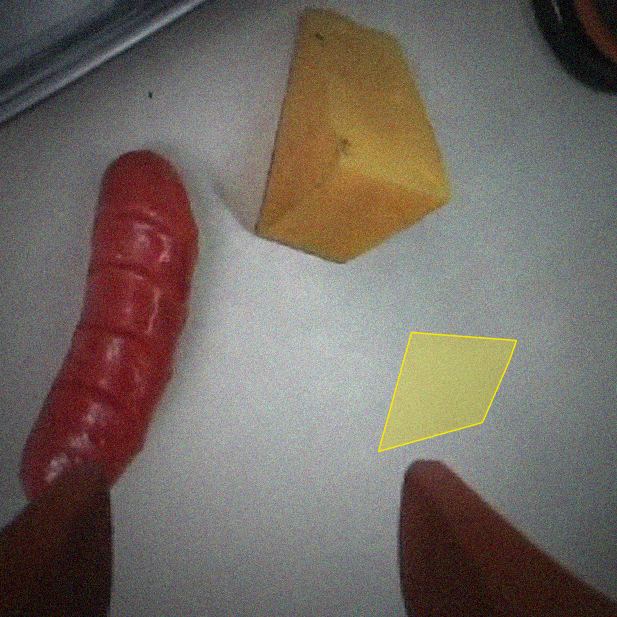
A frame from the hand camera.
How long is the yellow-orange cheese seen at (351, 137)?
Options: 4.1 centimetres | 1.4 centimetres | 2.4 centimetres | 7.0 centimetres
7.0 centimetres
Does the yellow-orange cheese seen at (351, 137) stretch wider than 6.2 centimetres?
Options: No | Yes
No
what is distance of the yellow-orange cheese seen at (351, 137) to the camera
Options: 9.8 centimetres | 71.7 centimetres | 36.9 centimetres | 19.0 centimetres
19.0 centimetres
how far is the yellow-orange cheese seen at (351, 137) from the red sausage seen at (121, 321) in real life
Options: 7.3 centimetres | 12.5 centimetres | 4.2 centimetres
7.3 centimetres
